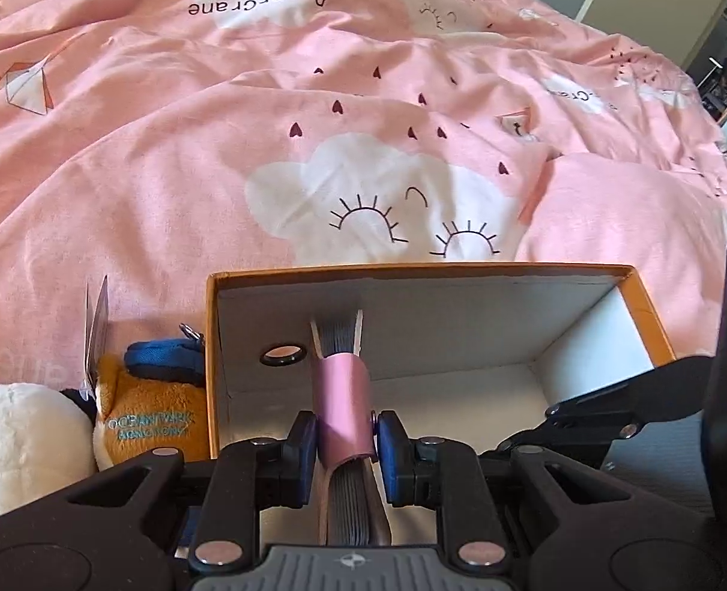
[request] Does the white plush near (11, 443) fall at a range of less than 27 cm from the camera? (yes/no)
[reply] yes
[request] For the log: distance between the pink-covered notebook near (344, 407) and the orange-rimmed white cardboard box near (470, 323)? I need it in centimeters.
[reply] 10.8
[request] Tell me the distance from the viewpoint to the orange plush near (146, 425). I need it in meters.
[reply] 0.164
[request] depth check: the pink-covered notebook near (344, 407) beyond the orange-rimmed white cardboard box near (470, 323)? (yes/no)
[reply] no
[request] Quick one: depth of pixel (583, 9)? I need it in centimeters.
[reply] 147.2
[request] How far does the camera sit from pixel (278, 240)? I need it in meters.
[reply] 0.276
